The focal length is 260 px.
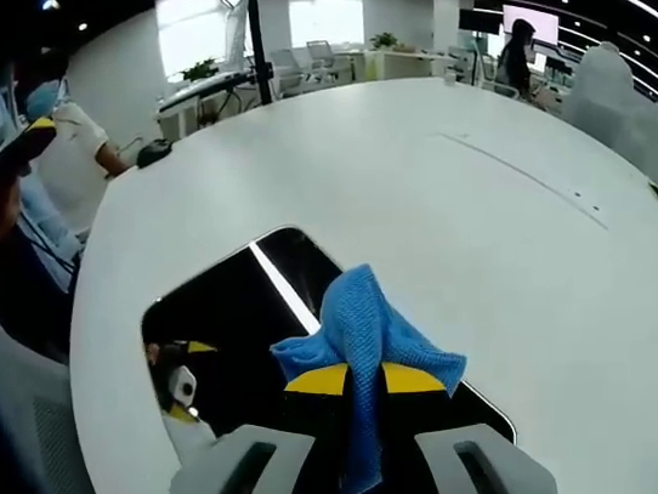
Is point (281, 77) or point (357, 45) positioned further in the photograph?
point (357, 45)

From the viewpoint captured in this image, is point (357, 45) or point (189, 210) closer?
point (189, 210)

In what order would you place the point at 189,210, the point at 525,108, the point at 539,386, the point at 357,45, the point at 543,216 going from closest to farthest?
the point at 539,386 → the point at 543,216 → the point at 189,210 → the point at 525,108 → the point at 357,45

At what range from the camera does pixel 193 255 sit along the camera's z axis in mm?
214

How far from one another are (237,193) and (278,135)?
6.90 inches

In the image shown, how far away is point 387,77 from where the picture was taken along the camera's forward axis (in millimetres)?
2964

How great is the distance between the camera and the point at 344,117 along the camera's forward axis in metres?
0.432

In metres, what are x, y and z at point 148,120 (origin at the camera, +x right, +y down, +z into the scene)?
(-1.841, -1.261, 1.869)

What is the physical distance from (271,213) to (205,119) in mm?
3318

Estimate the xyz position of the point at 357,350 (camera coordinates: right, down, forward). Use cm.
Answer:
(1.2, 4.7, 10.9)

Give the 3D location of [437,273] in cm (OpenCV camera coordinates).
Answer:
(7.7, 1.9, 16.9)

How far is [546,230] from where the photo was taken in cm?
18.3

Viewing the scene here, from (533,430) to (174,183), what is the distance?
1.570ft

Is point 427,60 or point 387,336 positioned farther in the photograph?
point 427,60

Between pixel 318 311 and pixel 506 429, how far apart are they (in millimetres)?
134

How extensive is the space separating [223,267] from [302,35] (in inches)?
190.53

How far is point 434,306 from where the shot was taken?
0.151m

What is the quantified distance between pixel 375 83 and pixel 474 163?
617mm

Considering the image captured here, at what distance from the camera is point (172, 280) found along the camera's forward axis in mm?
194

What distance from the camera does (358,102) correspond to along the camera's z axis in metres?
0.511

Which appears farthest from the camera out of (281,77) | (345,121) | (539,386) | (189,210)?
(281,77)

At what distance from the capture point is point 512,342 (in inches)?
4.79

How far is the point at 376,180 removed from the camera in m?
0.261
